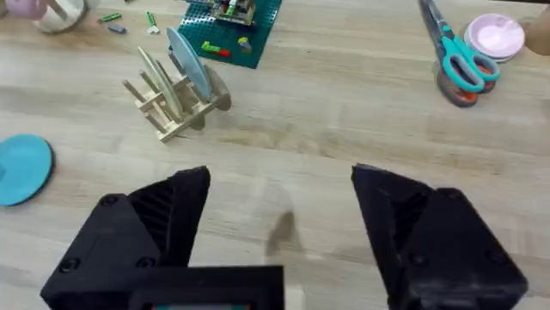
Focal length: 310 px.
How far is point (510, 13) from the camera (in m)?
0.514
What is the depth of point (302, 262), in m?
0.414
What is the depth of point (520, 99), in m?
0.465
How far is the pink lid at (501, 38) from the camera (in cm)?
44.8
